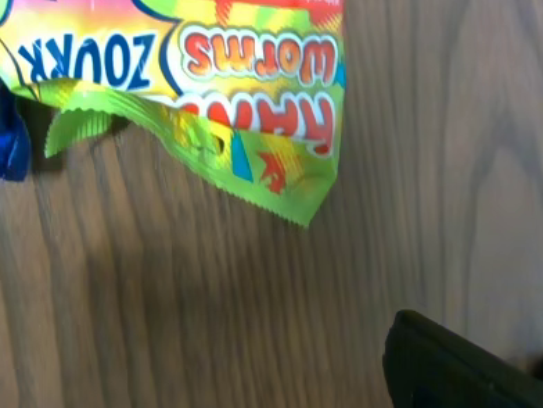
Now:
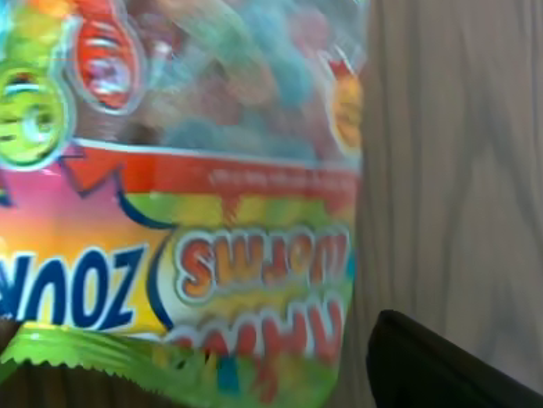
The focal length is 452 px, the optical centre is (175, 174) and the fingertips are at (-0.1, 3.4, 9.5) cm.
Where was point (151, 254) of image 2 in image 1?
[160, 39]
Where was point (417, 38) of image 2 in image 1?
out of view
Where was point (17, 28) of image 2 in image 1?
out of view
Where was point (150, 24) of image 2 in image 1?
out of view
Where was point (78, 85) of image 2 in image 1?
out of view
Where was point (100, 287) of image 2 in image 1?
[124, 59]
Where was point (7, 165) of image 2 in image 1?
out of view
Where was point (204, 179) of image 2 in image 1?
out of view
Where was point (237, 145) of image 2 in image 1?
out of view
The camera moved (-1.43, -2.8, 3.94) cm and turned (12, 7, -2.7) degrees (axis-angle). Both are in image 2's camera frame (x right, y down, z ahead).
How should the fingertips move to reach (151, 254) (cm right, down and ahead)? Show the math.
In image 1: (160, 39)
Lens distortion: small
Corrected for the turn = (160, 39) rotated by (-12, -7, 2.7) degrees = (110, 135)
Parallax in y = 135 - 254 = -119 px
Pixels from centre = 135 - 174 = -39 px
Depth = (focal length × move down - pixels from centre × move ahead) / parallax = (452 × (-2.8) - (-39) × 3.94) / (-119) = (-1265.6 - (-153.66)) / (-119) = -1111.94 / (-119) = 9.3 cm
Right of the camera = (x - centre x) × depth / focal length = (151 - 175) × 9.3 / 452 = -0.5 cm
Down from the camera = (y - centre y) × depth / focal length = (254 - 174) × 9.3 / 452 = 1.6 cm
Offset = (right, down, depth) - fingertips = (-0.5, 1.6, 9.3) - (-0.1, 3.4, 9.5) = (-0.4, -1.8, -0.2) cm
Would the fingertips close on that exact spot? maybe
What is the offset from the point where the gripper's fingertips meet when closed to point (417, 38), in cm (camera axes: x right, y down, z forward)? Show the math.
In image 1: out of view, so can't triangulate
Depth by eye ≈ 17.6 cm
Right of the camera = (x - centre x) × depth / focal length = (417 - 175) × 17.6 / 452 = 9.4 cm
Down from the camera = (y - centre y) × depth / focal length = (38 - 174) × 17.6 / 452 = -5.3 cm
Offset = (right, down, depth) - fingertips = (9.4, -5.3, 17.6) - (-0.1, 3.4, 9.5) = (9.5, -8.7, 8.1) cm
Would the fingertips close on that exact spot? no
